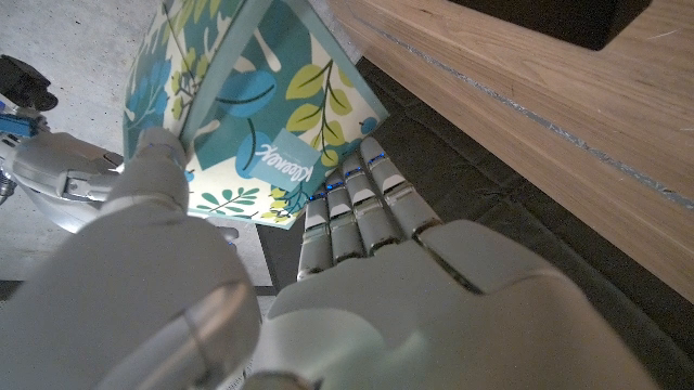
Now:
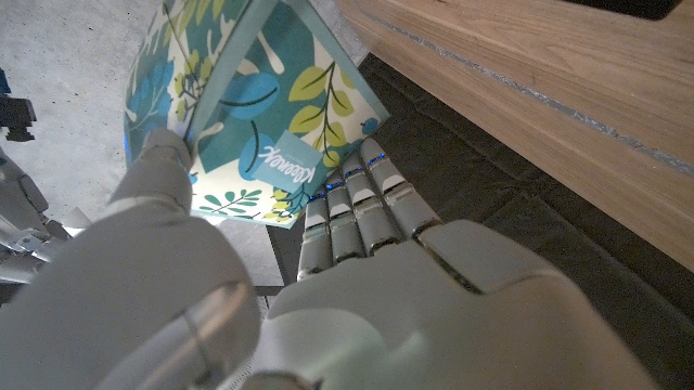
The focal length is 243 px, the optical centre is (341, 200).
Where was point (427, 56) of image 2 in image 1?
[416, 63]
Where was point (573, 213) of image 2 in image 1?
[552, 221]
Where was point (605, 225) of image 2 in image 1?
[581, 233]
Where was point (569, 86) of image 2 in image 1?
[544, 99]
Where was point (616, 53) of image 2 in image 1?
[583, 72]
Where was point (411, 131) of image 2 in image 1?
[401, 135]
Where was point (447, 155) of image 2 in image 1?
[435, 160]
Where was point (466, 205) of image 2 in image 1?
[452, 210]
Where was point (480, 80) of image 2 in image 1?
[465, 89]
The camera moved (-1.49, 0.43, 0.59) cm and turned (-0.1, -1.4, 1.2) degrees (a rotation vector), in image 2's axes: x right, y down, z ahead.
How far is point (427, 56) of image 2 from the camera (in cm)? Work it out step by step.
Match in image 1: (416, 63)
Lens distortion: small, but non-square pixels can throw off triangulation
Depth by eye ≈ 57.3 cm
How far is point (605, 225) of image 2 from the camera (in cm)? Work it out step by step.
Match in image 1: (581, 233)
Lens distortion: small
Without the rotation = (581, 233) rotated by (0.1, 1.4, -1.2) degrees = (594, 228)
Disparity in x = 594 − 605 = -11 px
Pixels from centre = 594 − 341 = 253 px
Depth = (focal length × move right − pixels from centre × move ahead) / disparity = (243 × (-1.49) − 253 × 0.59) / (-11) = (-362.07 − 149.27) / (-11) = -511.34 / (-11) = 46.5 cm
